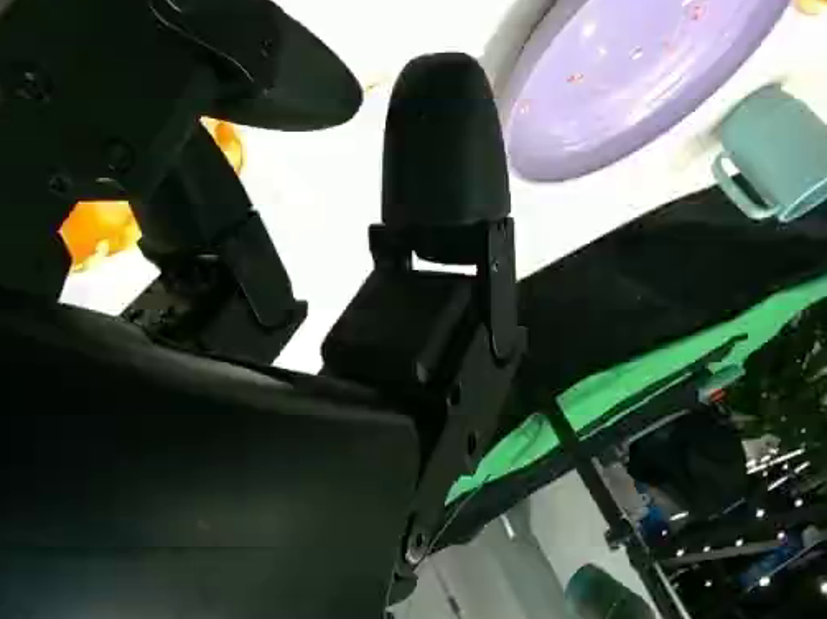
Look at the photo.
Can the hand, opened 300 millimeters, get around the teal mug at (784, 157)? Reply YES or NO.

YES

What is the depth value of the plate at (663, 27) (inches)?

15 inches from the camera.

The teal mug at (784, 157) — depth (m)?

0.51 meters from the camera.

